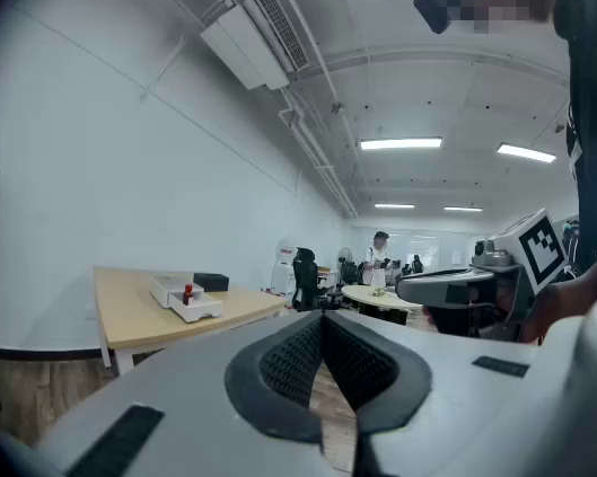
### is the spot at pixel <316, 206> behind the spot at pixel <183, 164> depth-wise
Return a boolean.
True

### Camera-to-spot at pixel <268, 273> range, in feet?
Approximately 8.6 feet

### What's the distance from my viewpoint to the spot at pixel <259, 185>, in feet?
Approximately 7.4 feet

